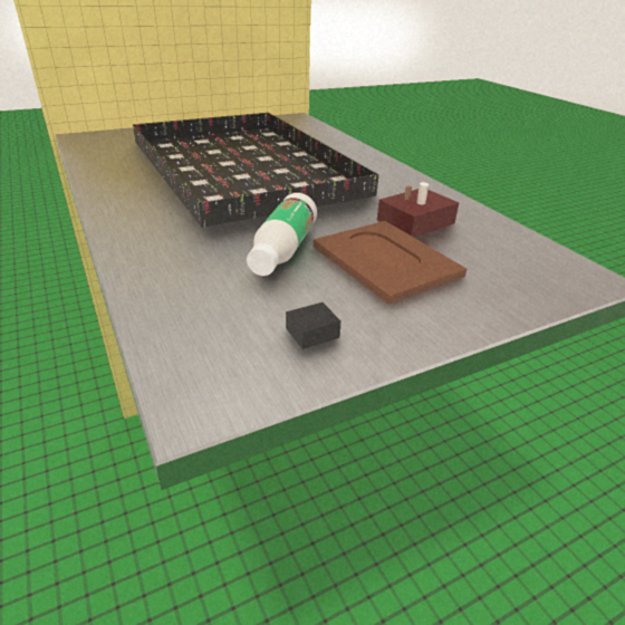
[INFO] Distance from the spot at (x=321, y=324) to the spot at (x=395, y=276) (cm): 12.7
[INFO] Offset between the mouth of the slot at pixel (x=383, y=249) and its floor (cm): 0.4
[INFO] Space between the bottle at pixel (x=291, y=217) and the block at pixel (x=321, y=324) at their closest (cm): 7.4
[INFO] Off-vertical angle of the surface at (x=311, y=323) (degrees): 88
